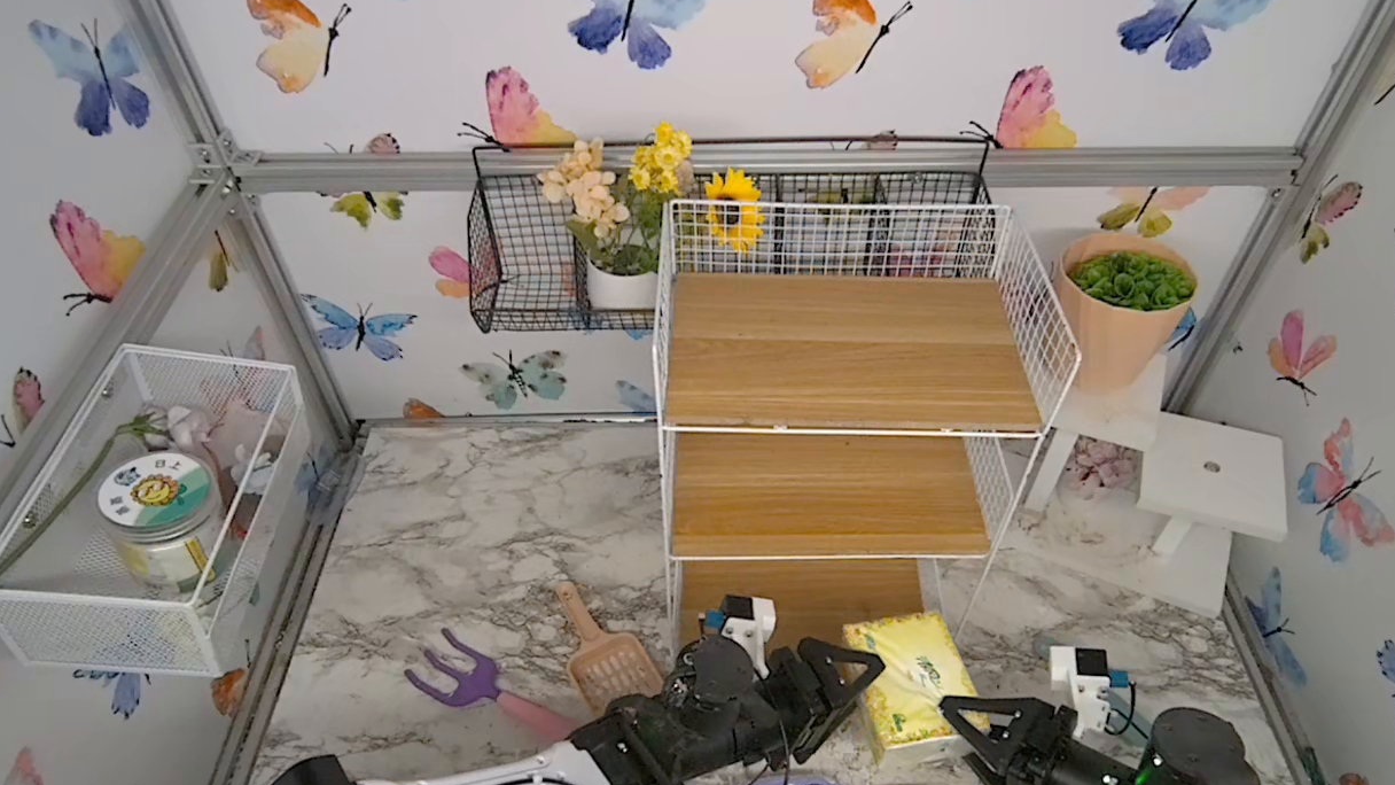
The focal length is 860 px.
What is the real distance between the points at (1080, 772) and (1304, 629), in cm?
54.8
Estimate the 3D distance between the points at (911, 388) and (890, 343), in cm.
5.8
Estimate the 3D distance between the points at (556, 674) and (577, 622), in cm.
6.4
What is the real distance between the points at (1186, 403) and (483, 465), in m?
0.978
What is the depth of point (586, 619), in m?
1.012
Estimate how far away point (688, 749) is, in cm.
65.5
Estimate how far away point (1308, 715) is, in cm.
99.3
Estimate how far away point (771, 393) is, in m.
0.678
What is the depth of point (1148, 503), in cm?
94.6
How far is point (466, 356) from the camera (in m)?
1.189
